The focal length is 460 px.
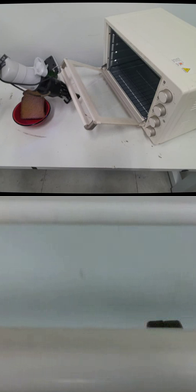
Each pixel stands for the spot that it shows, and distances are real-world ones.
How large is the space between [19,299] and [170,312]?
9.2 centimetres

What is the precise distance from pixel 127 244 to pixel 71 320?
0.058 metres

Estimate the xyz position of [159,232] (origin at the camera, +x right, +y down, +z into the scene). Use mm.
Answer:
(38, -38, 284)

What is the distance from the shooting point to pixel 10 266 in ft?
0.911

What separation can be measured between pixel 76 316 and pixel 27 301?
3.0 centimetres

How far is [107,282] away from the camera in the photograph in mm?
276

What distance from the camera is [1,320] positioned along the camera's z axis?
26.8 cm

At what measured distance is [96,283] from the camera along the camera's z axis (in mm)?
275

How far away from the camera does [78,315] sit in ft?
0.885

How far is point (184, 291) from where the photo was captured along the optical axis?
28.7cm

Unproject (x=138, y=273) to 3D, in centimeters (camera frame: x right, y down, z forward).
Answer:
(2.4, -1.3, 28.0)

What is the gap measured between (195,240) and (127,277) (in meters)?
0.048

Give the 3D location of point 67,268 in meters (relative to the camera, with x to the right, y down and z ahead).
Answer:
(-0.018, -0.015, 0.278)

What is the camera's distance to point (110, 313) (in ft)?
0.892

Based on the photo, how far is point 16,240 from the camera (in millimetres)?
282

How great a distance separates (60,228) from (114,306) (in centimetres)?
5.9

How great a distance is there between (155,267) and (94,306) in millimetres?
45

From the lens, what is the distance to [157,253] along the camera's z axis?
0.921 feet
